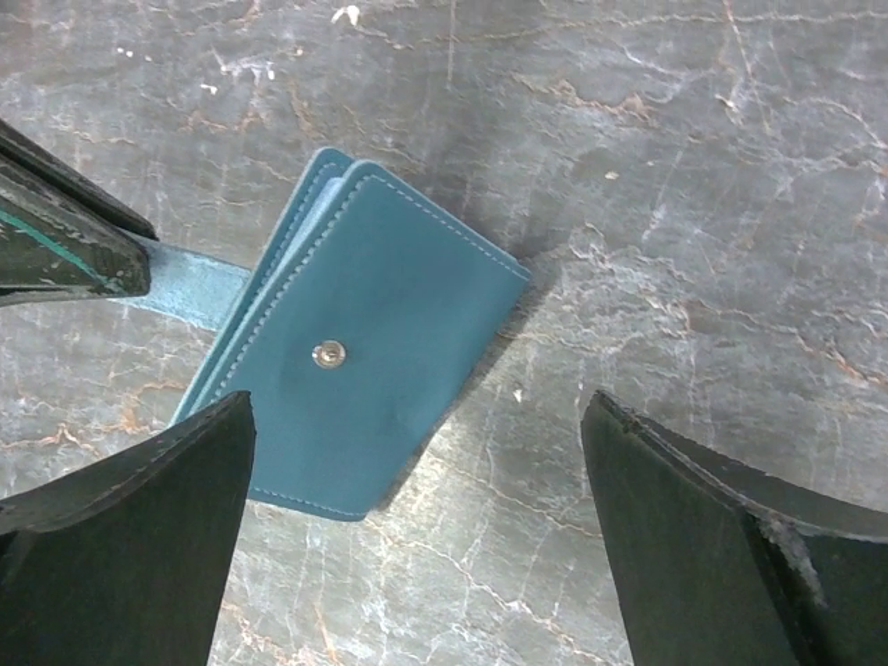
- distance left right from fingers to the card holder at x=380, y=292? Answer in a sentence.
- It comes to 1.0 cm left.
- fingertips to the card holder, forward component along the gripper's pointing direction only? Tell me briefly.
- Approximately 3.1 cm.
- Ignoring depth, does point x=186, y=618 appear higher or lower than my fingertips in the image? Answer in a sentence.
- In the image, point x=186, y=618 appears lower than the fingertips.
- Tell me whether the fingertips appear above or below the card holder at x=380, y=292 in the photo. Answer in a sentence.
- The fingertips appear below the card holder at x=380, y=292 in the photo.
